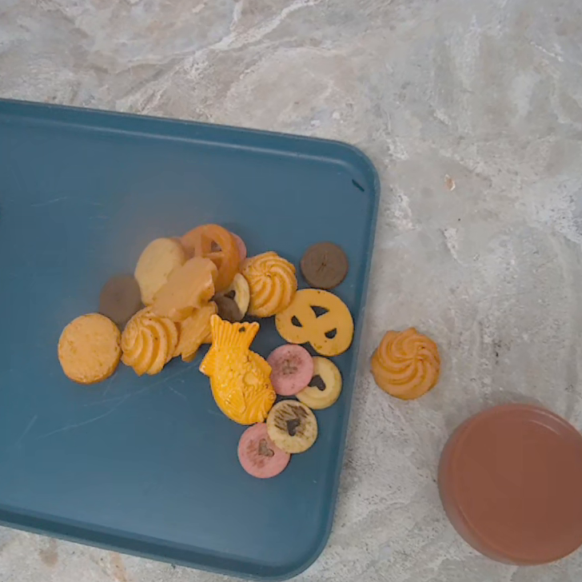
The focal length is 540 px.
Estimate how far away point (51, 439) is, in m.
0.335
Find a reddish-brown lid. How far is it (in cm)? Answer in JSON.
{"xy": [518, 462], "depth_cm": 29.8}
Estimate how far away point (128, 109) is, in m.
0.402
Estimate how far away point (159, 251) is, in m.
0.343
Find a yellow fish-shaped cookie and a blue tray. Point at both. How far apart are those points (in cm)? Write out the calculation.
Yellow fish-shaped cookie: at (236, 368), depth ≈ 31.2 cm
Blue tray: at (108, 465), depth ≈ 32.8 cm
Offset across the image ≈ 9.6 cm
Depth offset = 32.8 - 31.2 = 1.6 cm
Total distance = √(offset across the image² + depth offset²) = √(9.6² + 1.6²) = 9.7 cm
